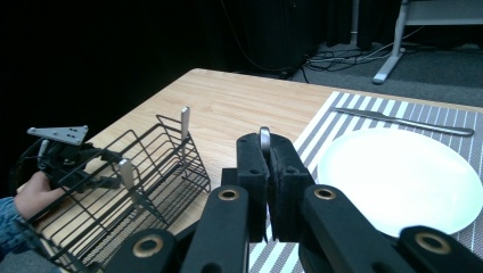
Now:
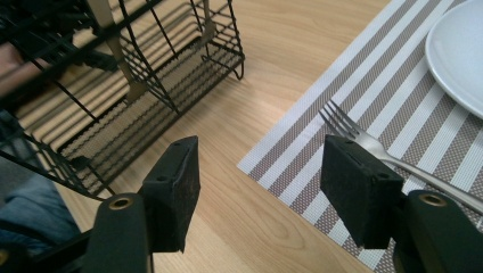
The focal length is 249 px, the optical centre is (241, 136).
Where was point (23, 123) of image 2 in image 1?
[43, 237]
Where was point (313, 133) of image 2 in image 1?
hidden
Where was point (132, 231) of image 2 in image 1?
on the gripper
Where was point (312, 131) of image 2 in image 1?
hidden
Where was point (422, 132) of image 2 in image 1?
hidden
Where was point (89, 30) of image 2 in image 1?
[98, 158]
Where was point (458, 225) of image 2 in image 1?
on the gripper
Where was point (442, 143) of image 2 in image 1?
hidden
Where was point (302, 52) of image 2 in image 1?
hidden
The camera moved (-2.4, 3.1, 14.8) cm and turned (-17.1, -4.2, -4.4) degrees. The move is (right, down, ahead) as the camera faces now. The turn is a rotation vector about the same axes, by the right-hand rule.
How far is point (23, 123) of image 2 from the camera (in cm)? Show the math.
Same point in image 1: (43, 237)
Lens distortion: small
Without the rotation = (43, 237) rotated by (17.1, 4.2, 4.4) degrees = (78, 142)
Shift in x = 78 - 23 = 55 px
Pixels from centre = 78 - 241 = -163 px
Depth = (focal length × move right - pixels from centre × move ahead) / shift = (249 × (-2.4) - (-163) × 14.8) / 55 = (-597.6 - (-2412.4)) / 55 = 1814.8 / 55 = 33.0 cm
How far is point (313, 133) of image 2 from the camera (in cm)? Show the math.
Same point in image 1: hidden, so can't triangulate
Estimated depth ≈ 22.6 cm
